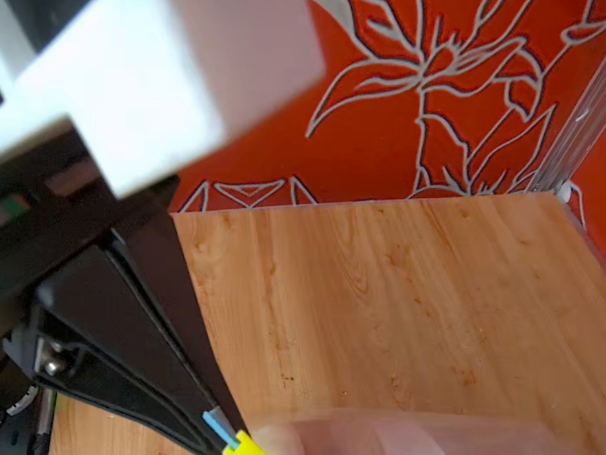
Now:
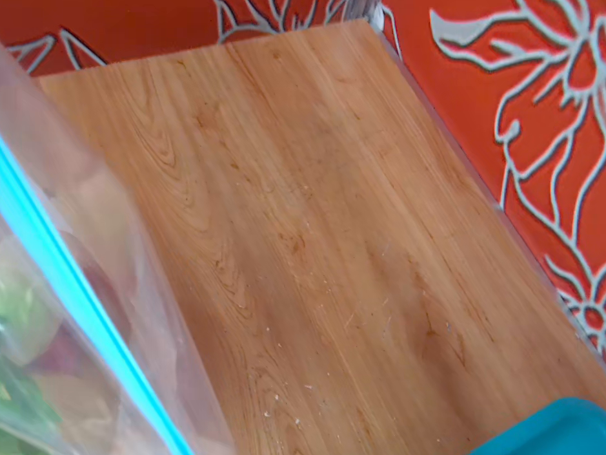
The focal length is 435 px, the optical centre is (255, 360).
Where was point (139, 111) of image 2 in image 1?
[343, 244]
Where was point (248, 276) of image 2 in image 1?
[418, 398]
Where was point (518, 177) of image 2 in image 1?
out of view
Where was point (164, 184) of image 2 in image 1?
[356, 306]
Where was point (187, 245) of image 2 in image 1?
[368, 360]
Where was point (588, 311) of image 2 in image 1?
out of view
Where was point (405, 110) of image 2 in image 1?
[586, 277]
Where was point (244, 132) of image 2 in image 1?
[429, 274]
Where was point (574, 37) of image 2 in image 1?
out of view
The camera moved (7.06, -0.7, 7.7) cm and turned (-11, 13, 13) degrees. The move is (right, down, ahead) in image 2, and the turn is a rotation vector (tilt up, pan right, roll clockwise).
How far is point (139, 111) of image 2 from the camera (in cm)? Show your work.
Same point in image 1: (343, 244)
Lens distortion: small, but non-square pixels can throw off triangulation
Depth by eye ~ 49.4 cm
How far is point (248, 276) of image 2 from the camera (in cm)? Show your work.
Same point in image 1: (418, 398)
Lens distortion: small
Corrected for the turn = (418, 398) rotated by (11, -13, -13) degrees = (309, 290)
Shift in x = 309 - 248 = 61 px
Pixels from centre = 309 - 255 = 54 px
Depth = (focal length * move right - pixels from centre * move ahead) / shift = (435 * 7.06 - 54 * 7.7) / 61 = (3071.1 - 415.8) / 61 = 2655.3 / 61 = 43.5 cm
